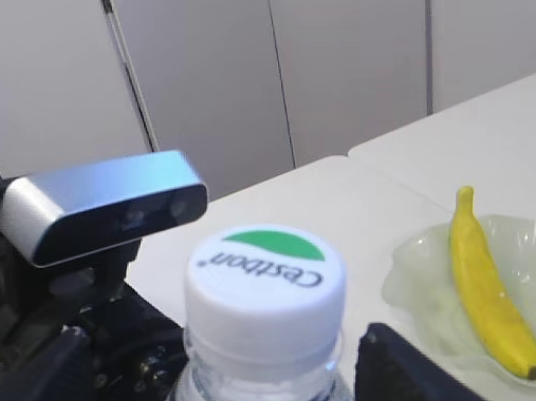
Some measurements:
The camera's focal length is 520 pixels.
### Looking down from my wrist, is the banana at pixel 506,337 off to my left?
nope

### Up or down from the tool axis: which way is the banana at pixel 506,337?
down

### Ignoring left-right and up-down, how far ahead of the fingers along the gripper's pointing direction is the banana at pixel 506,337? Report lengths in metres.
0.261 m

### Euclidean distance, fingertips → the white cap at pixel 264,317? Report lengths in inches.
0.8 in

